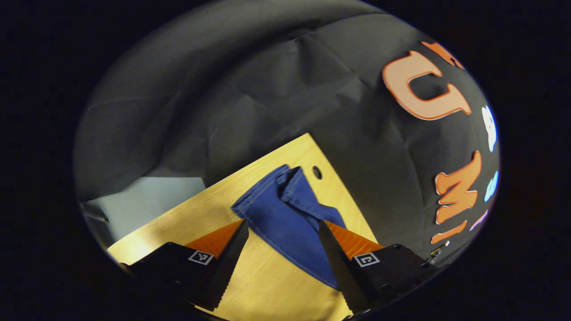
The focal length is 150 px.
From where the picture was taken, pixel <208, 251> is about 2.9 in away.
The real-world distance between pixel <208, 251> and pixel <357, 239> is approximately 4.7 in.
Pixel <353, 253> sits 2.9 in from the camera.
Relative to the camera, pixel <357, 239> sits at a depth of 3.6 in.
